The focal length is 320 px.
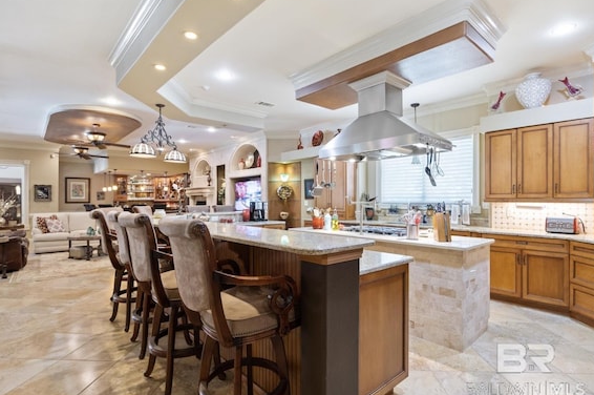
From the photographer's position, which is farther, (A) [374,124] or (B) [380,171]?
(B) [380,171]

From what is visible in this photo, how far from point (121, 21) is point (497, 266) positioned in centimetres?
483

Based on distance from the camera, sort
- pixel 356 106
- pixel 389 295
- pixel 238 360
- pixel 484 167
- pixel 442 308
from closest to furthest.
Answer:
1. pixel 238 360
2. pixel 389 295
3. pixel 442 308
4. pixel 484 167
5. pixel 356 106

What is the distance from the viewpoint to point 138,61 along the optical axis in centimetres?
296

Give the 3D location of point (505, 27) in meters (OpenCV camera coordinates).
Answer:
(1.88, -1.52, 2.94)

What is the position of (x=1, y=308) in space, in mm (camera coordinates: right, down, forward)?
(-3512, 1319, 3705)

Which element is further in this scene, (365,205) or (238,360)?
(365,205)

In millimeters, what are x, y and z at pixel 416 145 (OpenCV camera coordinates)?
(1197, -518, 3230)

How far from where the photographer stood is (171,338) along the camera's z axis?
6.45ft

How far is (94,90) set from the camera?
447 cm

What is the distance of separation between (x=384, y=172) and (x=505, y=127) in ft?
6.82

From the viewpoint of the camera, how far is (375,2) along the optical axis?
2.56 m

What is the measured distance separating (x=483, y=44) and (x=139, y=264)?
10.6 feet

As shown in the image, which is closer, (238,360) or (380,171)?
(238,360)

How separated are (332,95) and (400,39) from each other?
44.8 inches

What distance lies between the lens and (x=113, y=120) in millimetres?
5769

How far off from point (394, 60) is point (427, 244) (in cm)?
174

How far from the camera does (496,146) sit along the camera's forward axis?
14.0 feet

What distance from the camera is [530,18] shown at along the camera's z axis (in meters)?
2.83

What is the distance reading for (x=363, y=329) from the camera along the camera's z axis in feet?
5.95

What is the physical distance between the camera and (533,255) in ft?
12.2

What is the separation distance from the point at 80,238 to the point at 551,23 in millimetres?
8185

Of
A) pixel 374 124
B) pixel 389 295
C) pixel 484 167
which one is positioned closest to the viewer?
pixel 389 295
